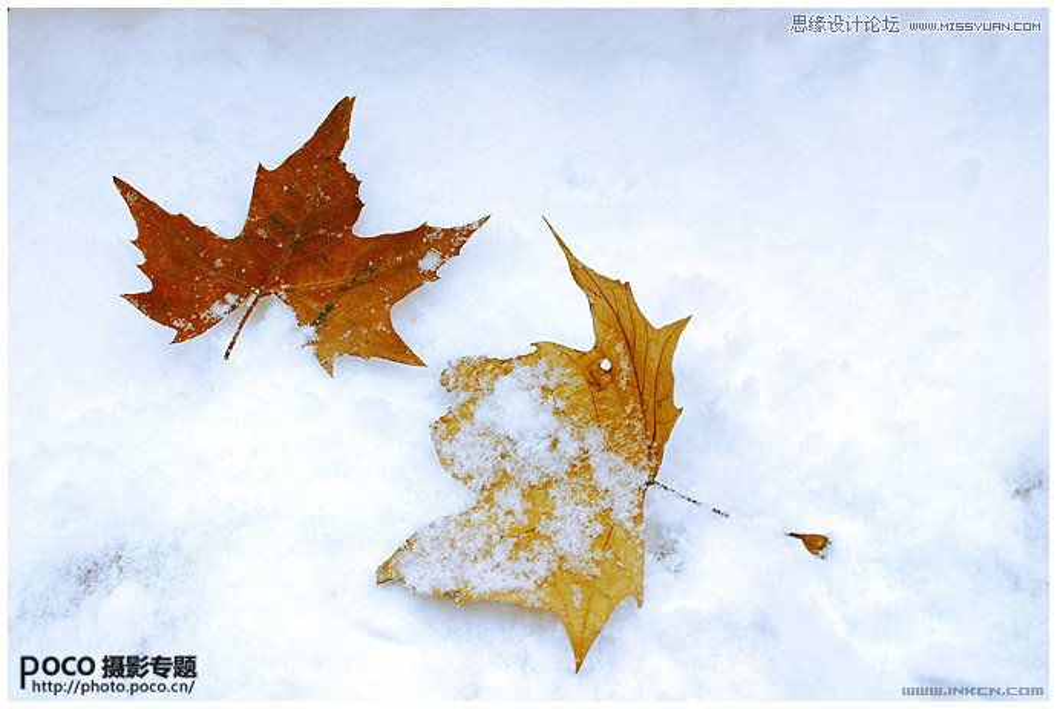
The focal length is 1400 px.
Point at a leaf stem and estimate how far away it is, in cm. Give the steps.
Location: (687, 496)
Edges: (650, 481), (728, 516)
Span in the image = √((728 − 650)² + (516 − 481)²) = 85 px
True span ≈ 3.3 cm
Distance from the camera = focal length × true span / span in the image = 1400 × 3.3 / 85 = 54.4 cm
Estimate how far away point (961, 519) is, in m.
0.538
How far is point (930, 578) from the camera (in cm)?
53.0
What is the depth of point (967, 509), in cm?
53.9
